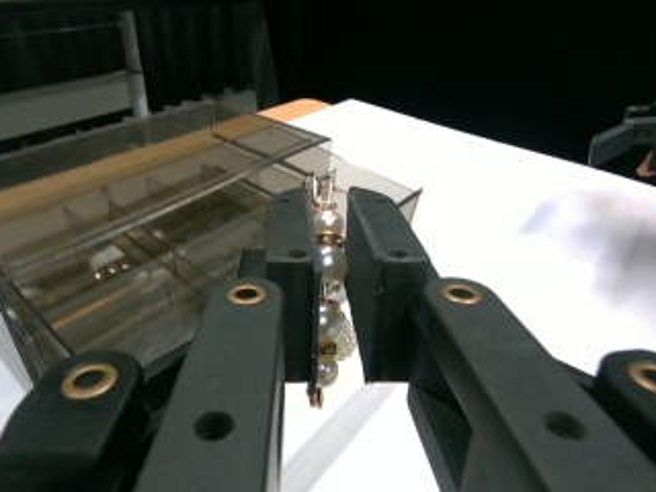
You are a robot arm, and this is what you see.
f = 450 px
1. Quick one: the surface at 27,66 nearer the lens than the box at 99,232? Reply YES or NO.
NO
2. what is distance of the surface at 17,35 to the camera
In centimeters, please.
155.8 cm
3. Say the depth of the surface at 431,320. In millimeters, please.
75 mm
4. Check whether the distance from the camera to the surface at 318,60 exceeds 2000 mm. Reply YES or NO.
NO
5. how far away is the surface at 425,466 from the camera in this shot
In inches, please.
9.4 in
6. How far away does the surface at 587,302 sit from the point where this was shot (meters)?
0.368 m
